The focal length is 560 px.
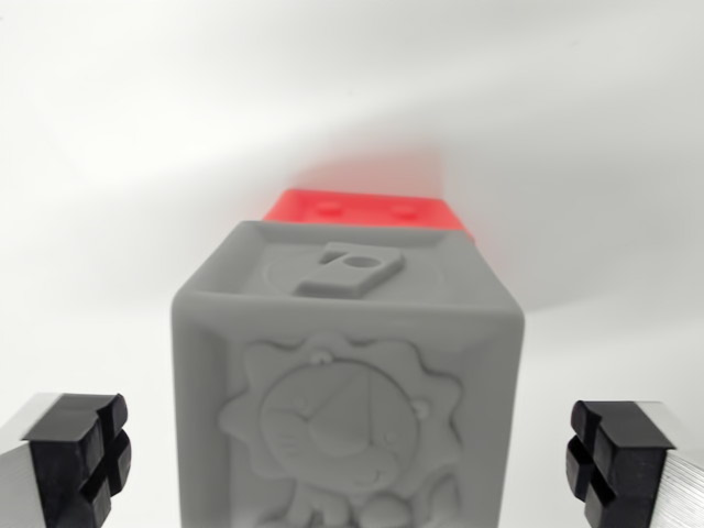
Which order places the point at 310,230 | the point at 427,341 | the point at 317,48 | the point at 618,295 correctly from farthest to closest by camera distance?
the point at 618,295 > the point at 317,48 > the point at 310,230 > the point at 427,341

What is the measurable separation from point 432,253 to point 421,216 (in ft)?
0.157

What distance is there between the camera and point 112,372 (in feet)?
0.667

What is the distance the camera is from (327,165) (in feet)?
0.593

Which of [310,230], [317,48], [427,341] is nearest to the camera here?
[427,341]

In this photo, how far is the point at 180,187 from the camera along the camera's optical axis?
18.3 cm

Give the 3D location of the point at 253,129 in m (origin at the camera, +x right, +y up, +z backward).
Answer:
(-0.034, 0.043, -0.178)

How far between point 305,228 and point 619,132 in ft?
0.366

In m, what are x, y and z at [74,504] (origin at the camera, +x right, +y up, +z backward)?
(-0.047, -0.039, -0.091)

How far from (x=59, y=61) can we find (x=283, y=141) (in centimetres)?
7.2

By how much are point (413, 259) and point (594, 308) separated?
10.7cm

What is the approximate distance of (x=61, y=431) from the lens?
0.091 metres

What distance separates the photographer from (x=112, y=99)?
17.5 cm

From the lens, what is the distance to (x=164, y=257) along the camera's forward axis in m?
0.190

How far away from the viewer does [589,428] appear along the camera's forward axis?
10.1cm

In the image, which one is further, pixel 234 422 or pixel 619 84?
pixel 619 84

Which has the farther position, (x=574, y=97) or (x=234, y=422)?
(x=574, y=97)

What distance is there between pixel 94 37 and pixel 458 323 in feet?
0.492

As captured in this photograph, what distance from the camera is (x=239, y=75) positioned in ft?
0.568

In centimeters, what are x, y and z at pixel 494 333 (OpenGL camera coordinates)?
(2.0, -1.0, -8.5)

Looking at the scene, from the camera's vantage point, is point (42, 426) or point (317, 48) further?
point (317, 48)

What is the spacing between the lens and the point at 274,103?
17.5 cm

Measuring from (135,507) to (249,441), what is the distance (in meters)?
0.161
